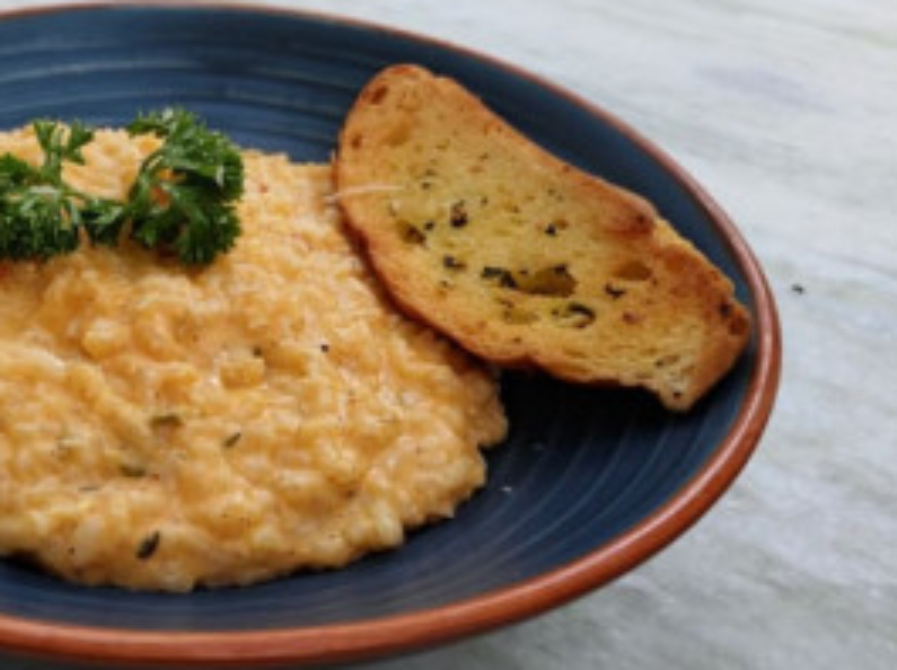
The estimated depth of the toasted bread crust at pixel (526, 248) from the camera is 502 millimeters.
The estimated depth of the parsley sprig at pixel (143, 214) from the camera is 475 millimeters.
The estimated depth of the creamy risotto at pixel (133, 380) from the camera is 449 millimeters.
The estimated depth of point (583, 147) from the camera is 530 millimeters.
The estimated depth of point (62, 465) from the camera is 434 millimeters.
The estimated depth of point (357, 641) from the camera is 375 millimeters.
